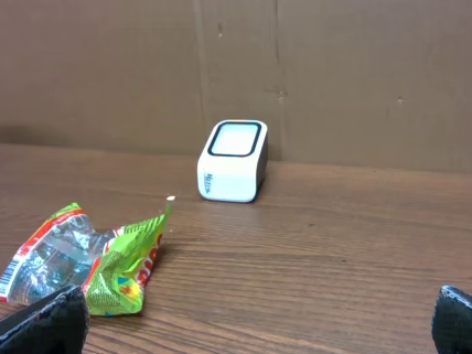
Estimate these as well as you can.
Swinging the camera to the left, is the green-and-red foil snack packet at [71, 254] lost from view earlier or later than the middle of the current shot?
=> later
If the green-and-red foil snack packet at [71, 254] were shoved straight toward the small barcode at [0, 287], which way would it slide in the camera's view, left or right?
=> left
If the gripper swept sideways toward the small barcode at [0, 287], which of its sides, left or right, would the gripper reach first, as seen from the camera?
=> right
